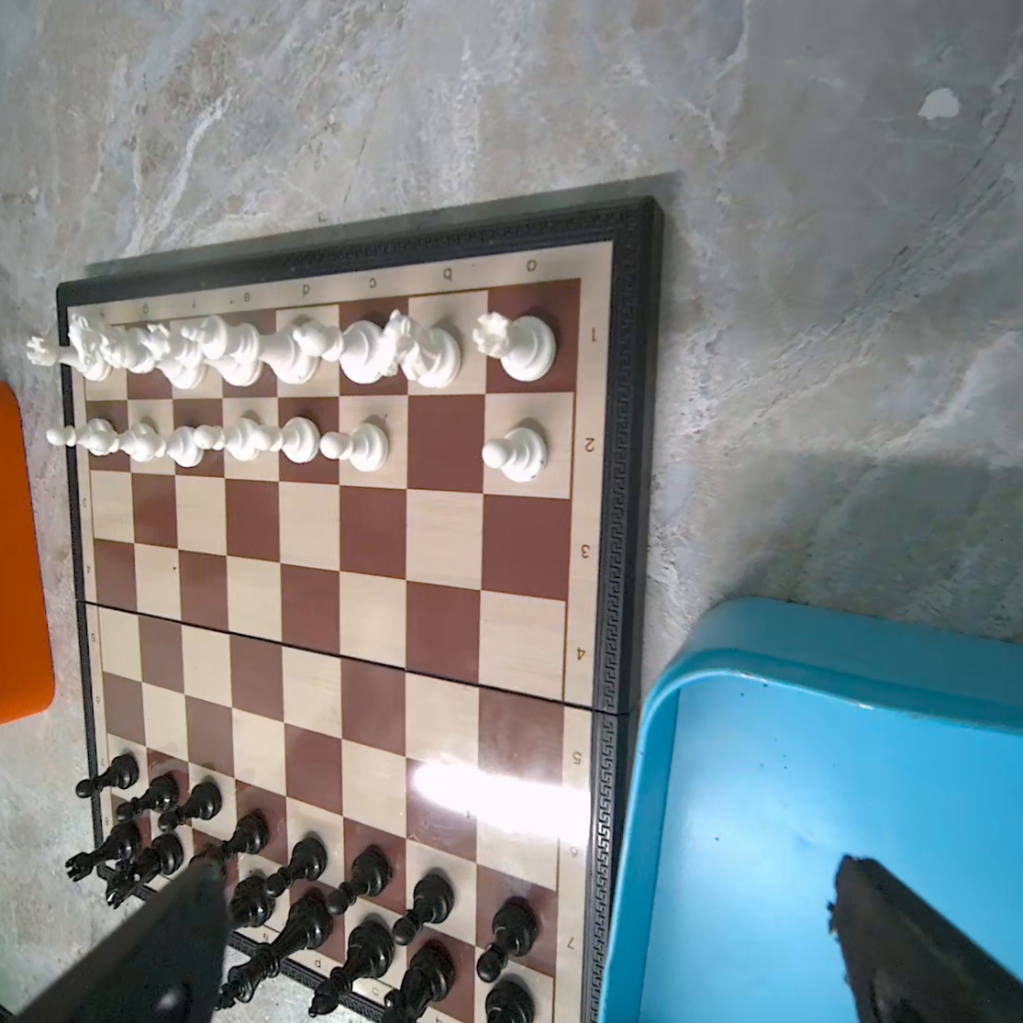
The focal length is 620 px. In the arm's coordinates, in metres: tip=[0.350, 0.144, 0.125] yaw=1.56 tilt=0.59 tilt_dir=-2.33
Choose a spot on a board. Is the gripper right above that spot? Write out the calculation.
Board: at (345, 593)
Where the gripper would land: (628, 750)
Error right in the picture: about -0.125 m
Error up in the picture: about 0.021 m
Picture right, in the arm's axes = (cos(yaw), sin(yaw)) = (cos(1.56), sin(1.56)) = (0.011, 1.000)
Picture up, in the arm's axes = (-sin(yaw), cos(yaw)) = (-1.000, 0.011)
Move = error right * picture right + error up * picture up = -0.125 * (0.011, 1.000) + 0.021 * (-1.000, 0.011) = (-0.022, -0.125) m
New position = tip + move = (0.350, 0.144) + (-0.022, -0.125) = (0.328, 0.019) m
Length of the move = sqrt((-0.022)^2 + (-0.125)^2) = 0.127 m
Lined up (within 0.02 m)? 0.127 >= 0.02, so no
